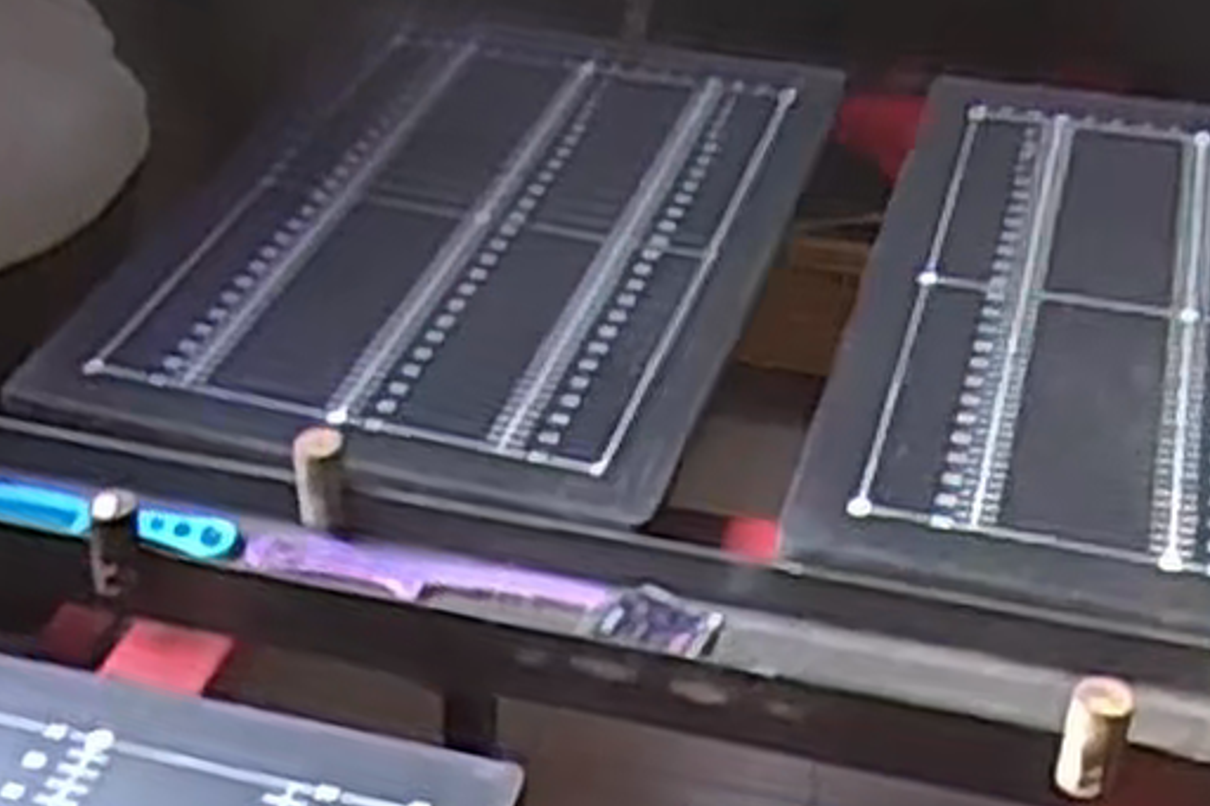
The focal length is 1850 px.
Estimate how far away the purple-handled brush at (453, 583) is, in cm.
94.6
